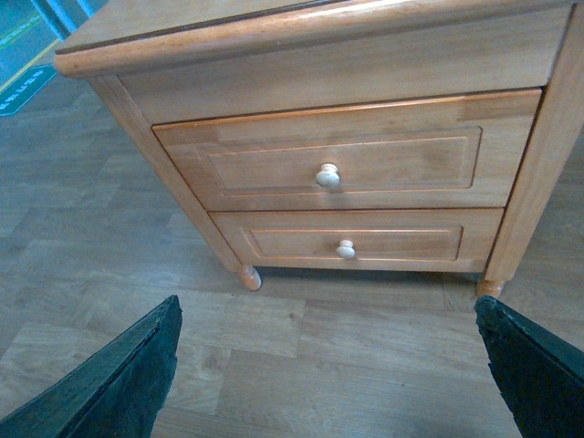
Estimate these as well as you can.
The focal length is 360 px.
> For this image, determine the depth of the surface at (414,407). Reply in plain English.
The surface at (414,407) has a depth from the camera of 52.3 cm.
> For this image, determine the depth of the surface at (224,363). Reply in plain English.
The surface at (224,363) has a depth from the camera of 63.6 cm.
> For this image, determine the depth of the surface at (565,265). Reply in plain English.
The surface at (565,265) has a depth from the camera of 59.0 cm.
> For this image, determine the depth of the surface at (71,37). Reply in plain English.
The surface at (71,37) has a depth from the camera of 35.1 cm.
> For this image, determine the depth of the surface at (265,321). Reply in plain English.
The surface at (265,321) has a depth from the camera of 66.5 cm.
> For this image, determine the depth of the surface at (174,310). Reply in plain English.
The surface at (174,310) has a depth from the camera of 9.5 cm.
